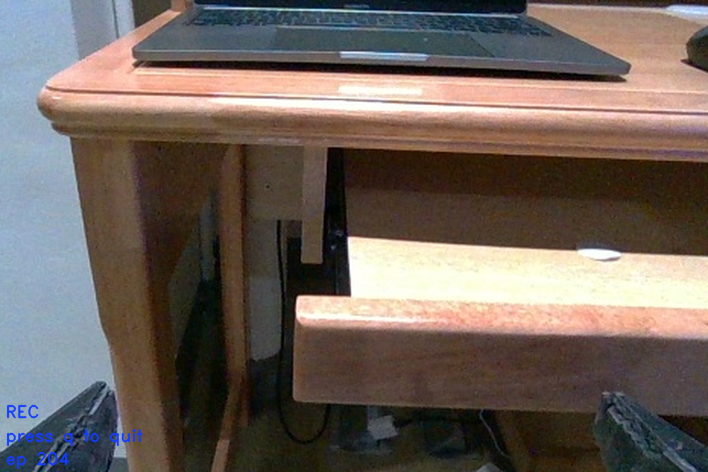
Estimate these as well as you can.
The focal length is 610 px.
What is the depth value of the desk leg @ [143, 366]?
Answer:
The camera is 41.9 cm from the desk leg @ [143, 366].
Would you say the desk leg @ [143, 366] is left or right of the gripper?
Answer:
left
